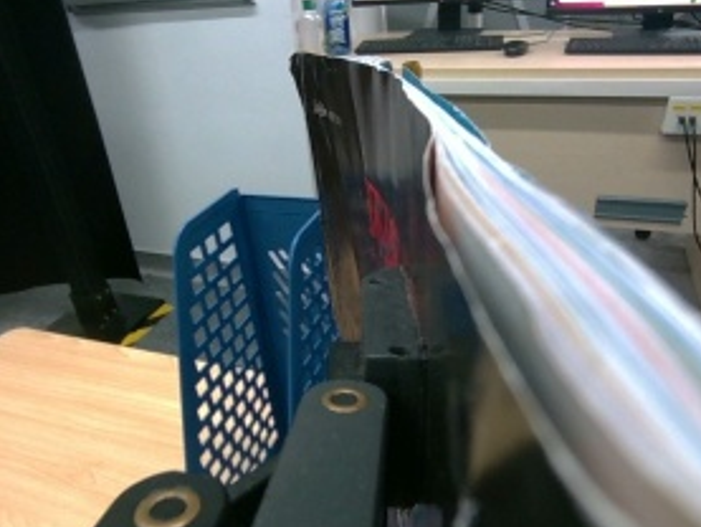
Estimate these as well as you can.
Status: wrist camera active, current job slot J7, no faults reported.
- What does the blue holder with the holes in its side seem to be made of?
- Blue plastic
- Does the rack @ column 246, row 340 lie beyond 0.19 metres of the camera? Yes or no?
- Yes.
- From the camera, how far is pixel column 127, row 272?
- 1.79 metres.
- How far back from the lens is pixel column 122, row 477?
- 0.53 metres.
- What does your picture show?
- It shows a gripper at a dark-covered magazine or book beside a blue perforated holder in an office-like room.
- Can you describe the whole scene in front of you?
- My dark gripper is close to a magazine or thin book with a dark cover, its pages fanning out towards the right. Behind it, a blue holder with a grid of holes stands on a light wooden table. In the background there is a desk with keyboards, a mouse and monitors, next to a pale wall.
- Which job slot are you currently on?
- I am currently on job slot J7.
